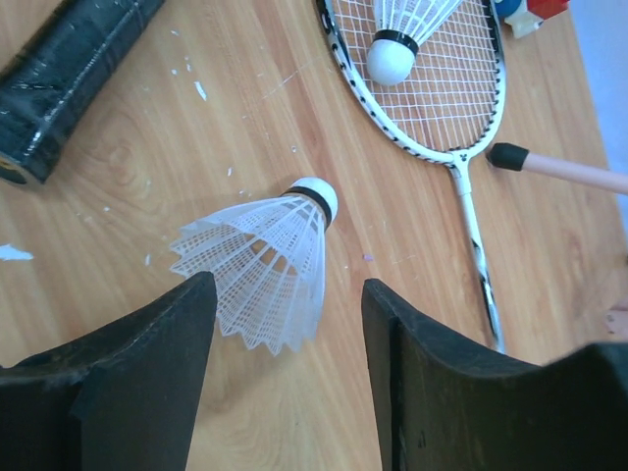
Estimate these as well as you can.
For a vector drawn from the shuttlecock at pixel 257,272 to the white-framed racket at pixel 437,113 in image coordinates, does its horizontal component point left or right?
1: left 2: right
2
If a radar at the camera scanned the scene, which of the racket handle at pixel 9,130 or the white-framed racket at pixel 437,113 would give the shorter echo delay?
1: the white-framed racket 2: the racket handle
2
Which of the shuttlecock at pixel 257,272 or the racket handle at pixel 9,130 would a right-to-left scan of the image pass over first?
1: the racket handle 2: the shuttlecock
2
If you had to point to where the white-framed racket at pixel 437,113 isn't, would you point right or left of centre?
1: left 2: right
1
